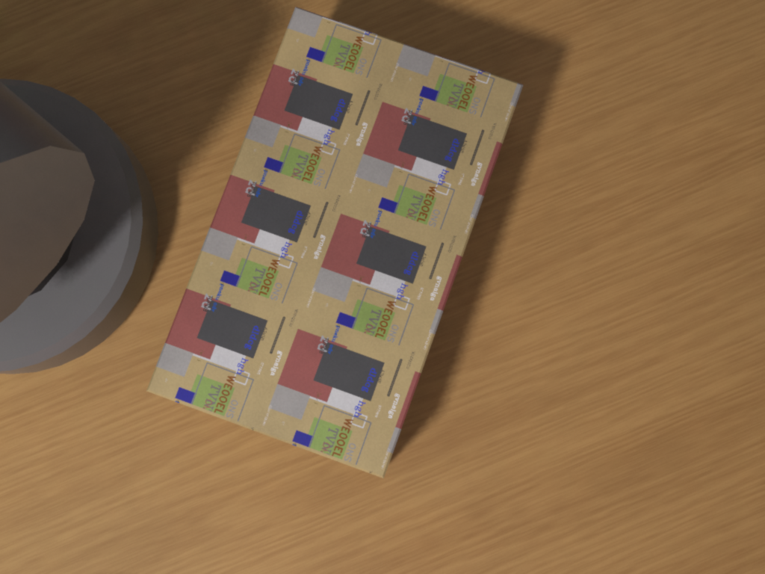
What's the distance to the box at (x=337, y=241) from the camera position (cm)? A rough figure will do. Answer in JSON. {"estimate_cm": 38}
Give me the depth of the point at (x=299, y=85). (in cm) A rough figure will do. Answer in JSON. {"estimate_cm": 39}
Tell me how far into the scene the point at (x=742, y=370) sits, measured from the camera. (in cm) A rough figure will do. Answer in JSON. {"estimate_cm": 43}
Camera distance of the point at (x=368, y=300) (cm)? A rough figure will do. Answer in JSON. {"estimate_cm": 37}
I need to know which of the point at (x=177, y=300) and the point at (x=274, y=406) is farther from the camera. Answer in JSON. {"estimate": "point at (x=177, y=300)"}
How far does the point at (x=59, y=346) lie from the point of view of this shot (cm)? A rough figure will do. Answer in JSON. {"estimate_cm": 40}
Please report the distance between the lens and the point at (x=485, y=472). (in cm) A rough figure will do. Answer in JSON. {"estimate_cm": 42}
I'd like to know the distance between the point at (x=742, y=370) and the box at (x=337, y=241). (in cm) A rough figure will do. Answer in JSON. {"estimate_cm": 20}
